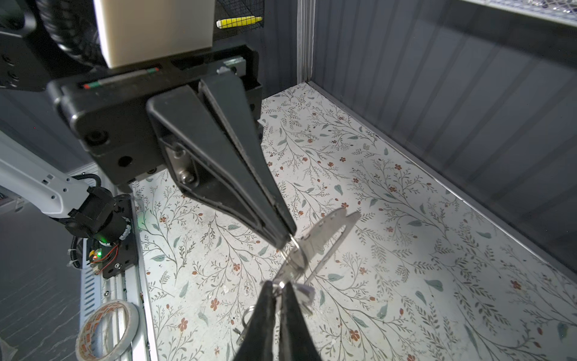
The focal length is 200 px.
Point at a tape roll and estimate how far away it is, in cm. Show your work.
Pixel: (85, 347)
Endpoints: (85, 321), (130, 344)
Size in pixels = sqrt((130 - 85)**2 + (344 - 321)**2) = 51 px
Physical size ~ 9.8 cm
Depth = focal length * physical size / size in pixels = 200 * 9.8 / 51 = 38.4 cm
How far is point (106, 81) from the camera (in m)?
0.086
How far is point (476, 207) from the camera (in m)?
0.469
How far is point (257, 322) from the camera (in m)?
0.068
